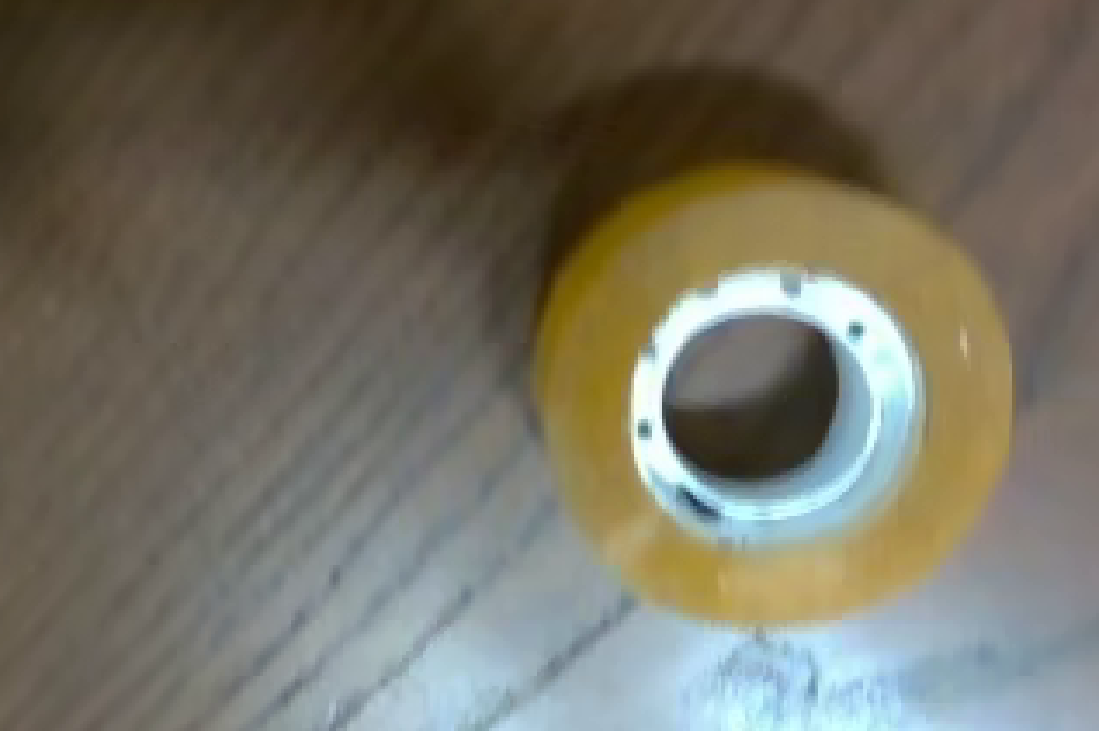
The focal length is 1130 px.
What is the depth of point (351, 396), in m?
0.152
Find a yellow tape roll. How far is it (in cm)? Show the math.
Pixel: (740, 244)
Edge pixels: (539, 396), (1010, 396)
Size in pixels = 1010 - 539 = 471 px
Physical size ≈ 5.4 cm
Depth = focal length · physical size / size in pixels = 1130 · 5.4 / 471 = 13.0 cm
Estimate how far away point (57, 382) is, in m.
0.153
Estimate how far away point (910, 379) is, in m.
0.131
